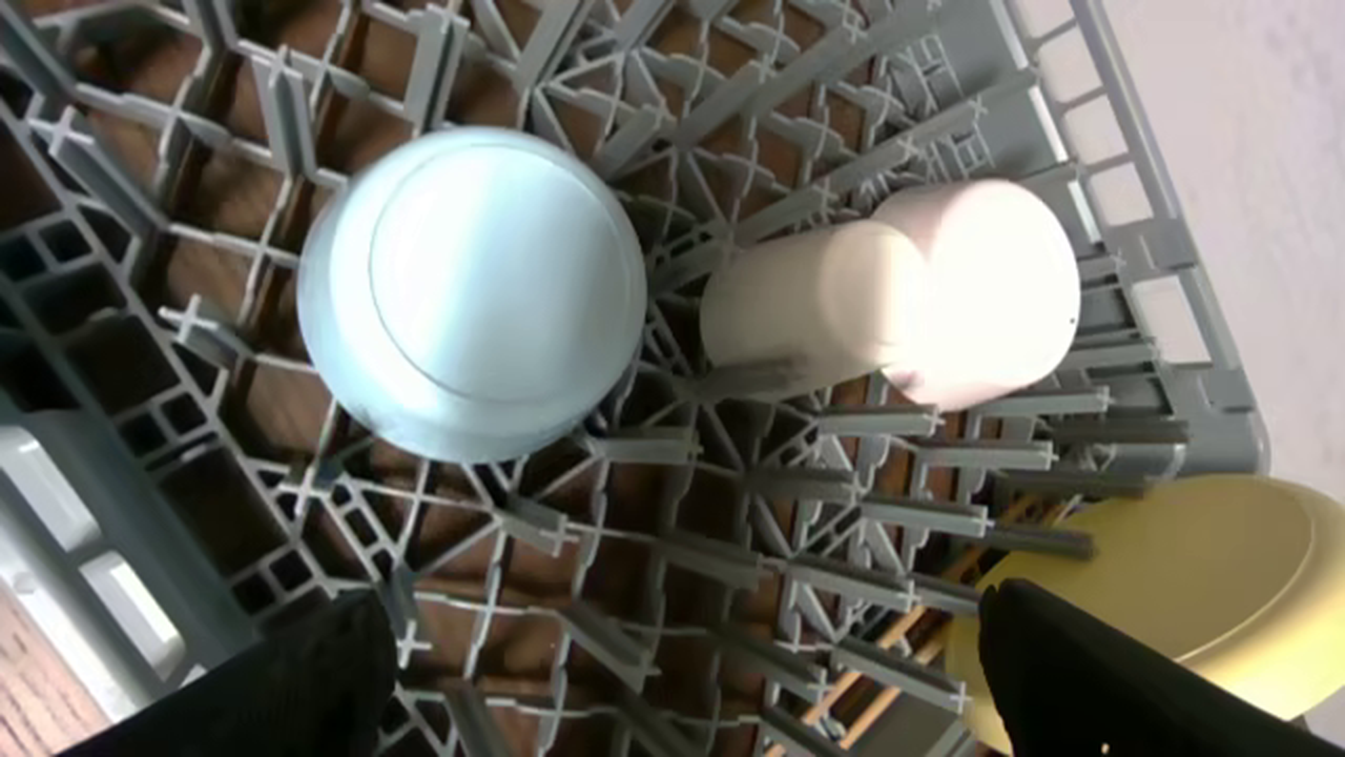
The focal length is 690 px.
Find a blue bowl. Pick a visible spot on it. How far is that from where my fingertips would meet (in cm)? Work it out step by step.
Where the fingertips would meet: at (672, 622), depth ~ 9.5 cm
Blue bowl: at (471, 293), depth ~ 20.4 cm
Forward = object depth - fingertip depth = 20.4 - 9.5 = 10.9 cm
Right of the fingertips ~ -6.1 cm
Down from the fingertips ~ -6.0 cm
Straight-line distance = sqrt(forward**2 + right**2 + down**2) = sqrt(10.9**2 + (-6.1)**2 + (-6.0)**2) = 13.9 cm
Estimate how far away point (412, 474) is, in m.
0.278
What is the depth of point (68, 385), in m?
0.226
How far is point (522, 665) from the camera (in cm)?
29.8
